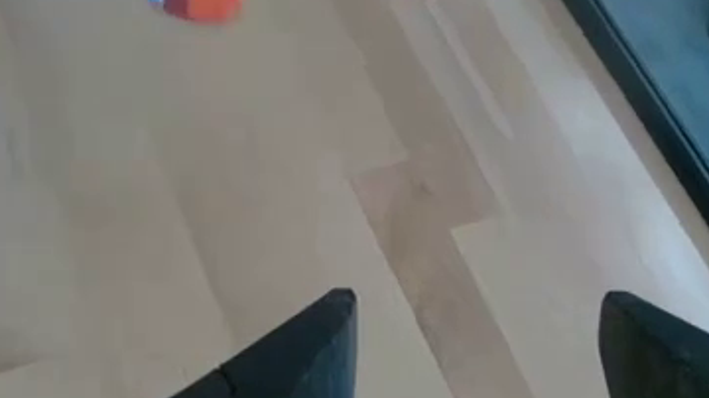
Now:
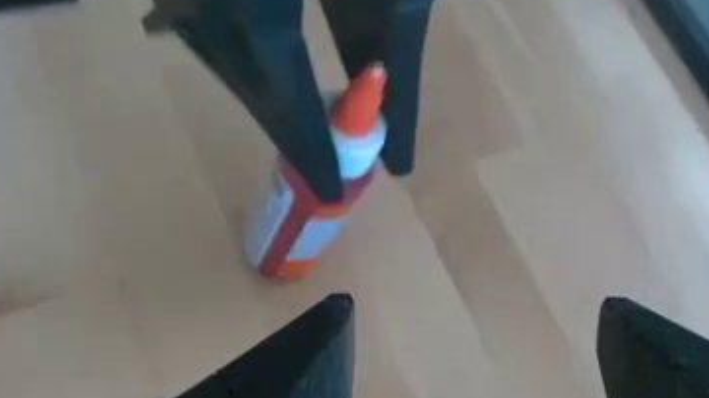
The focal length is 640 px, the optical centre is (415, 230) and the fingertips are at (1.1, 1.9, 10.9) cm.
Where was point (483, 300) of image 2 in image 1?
[460, 370]
